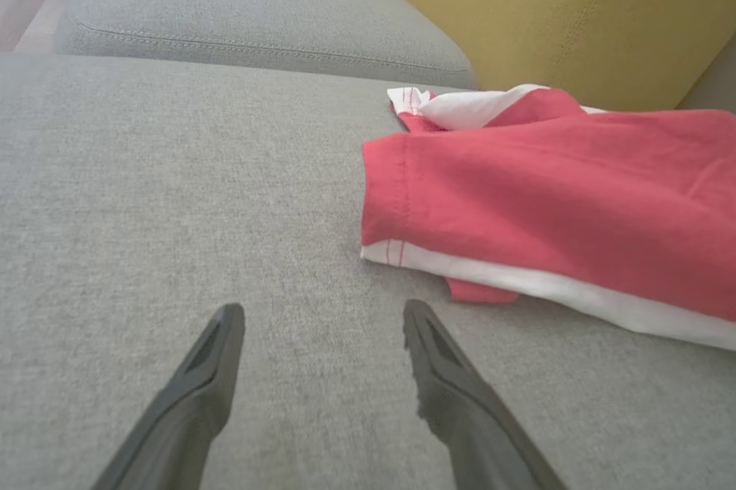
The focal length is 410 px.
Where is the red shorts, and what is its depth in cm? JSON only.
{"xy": [604, 203], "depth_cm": 14.4}
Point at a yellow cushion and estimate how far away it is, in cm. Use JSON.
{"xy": [571, 20], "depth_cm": 50.1}
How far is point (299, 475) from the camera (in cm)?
11.0
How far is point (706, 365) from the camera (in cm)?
16.9
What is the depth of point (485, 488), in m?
0.064
